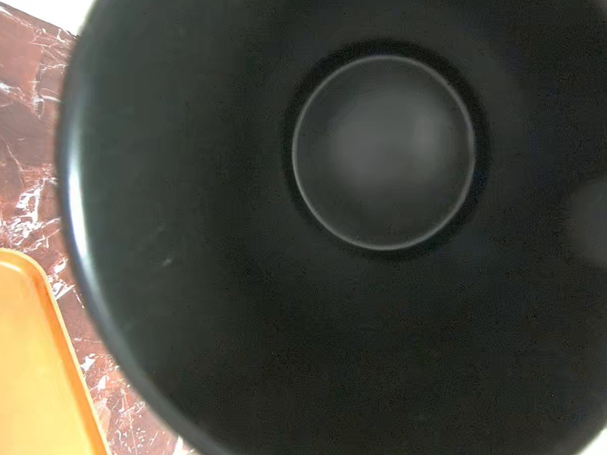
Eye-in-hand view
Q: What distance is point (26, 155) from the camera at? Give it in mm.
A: 381 millimetres
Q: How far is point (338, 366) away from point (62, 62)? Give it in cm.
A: 54.6 centimetres
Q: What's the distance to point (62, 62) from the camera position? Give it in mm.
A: 462 millimetres
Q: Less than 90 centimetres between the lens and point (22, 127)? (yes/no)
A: yes
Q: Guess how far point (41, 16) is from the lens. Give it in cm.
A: 46.5 centimetres
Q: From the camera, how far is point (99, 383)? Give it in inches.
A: 14.3 inches
